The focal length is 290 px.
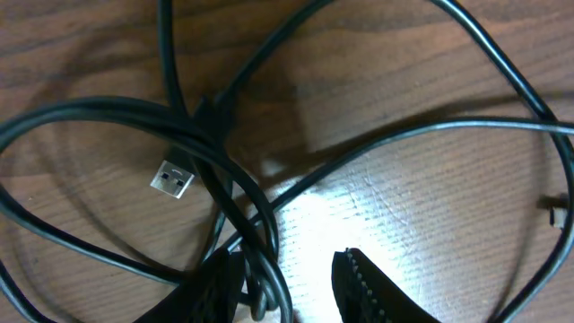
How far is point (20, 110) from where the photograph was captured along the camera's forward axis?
4.22 inches

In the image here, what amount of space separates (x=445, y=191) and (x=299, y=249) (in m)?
0.069

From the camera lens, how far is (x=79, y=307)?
13.4cm

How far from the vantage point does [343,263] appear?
3.24 inches

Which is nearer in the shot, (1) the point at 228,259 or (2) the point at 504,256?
(1) the point at 228,259

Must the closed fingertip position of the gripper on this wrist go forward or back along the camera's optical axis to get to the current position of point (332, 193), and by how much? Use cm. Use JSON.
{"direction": "forward", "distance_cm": 2.8}

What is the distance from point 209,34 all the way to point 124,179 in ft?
0.218

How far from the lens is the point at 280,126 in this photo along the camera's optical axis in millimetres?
114

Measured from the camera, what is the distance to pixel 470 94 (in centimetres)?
11.3

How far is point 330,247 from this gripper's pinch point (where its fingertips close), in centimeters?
4.1

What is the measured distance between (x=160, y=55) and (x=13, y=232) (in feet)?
0.330

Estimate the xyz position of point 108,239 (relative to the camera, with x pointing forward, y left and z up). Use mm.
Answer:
(125, 78, -33)

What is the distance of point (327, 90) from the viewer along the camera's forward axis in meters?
0.110

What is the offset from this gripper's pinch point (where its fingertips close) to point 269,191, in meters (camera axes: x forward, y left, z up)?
(0.026, 0.007, 0.021)

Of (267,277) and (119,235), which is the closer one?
(267,277)

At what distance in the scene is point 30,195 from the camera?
117mm

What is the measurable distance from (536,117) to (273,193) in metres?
0.112

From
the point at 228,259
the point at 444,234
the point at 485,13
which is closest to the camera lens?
the point at 228,259

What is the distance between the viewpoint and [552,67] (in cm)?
11.2

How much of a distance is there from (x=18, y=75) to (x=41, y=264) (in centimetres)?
8.0

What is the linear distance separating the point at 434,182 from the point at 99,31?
142 mm

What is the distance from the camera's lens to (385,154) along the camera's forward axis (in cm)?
11.9

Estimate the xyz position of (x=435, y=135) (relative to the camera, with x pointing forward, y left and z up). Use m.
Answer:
(0.118, -0.059, 0.011)

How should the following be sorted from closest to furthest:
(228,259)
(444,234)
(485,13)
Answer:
(228,259)
(485,13)
(444,234)

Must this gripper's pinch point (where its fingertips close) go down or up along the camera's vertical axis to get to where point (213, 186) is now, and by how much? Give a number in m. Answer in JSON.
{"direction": "up", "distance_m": 0.026}

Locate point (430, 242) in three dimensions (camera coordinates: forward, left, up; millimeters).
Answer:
(133, -65, -37)

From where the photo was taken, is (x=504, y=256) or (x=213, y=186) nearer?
(x=213, y=186)
